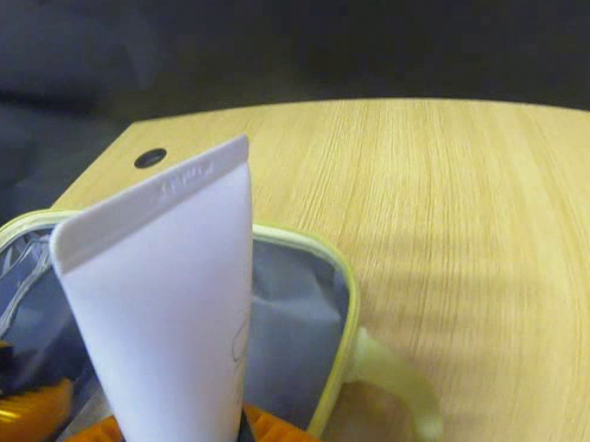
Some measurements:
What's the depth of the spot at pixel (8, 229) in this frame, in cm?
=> 34.2 centimetres.
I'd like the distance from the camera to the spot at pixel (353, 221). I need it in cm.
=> 35.3 centimetres.
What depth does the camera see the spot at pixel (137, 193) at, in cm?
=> 6.1 centimetres.
